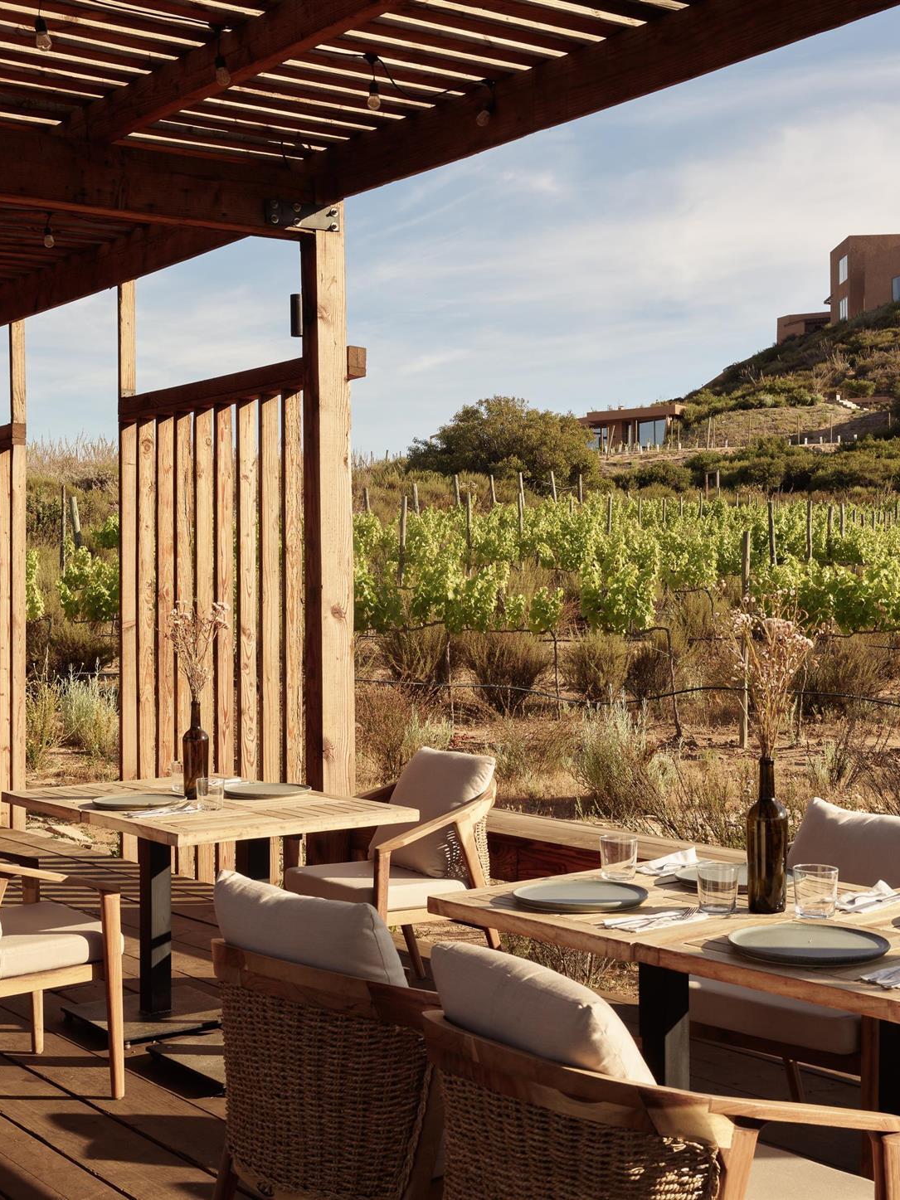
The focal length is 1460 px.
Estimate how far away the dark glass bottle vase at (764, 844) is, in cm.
296.9
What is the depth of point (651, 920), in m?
2.854
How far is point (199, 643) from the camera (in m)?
4.395
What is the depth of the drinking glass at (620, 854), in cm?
328.1
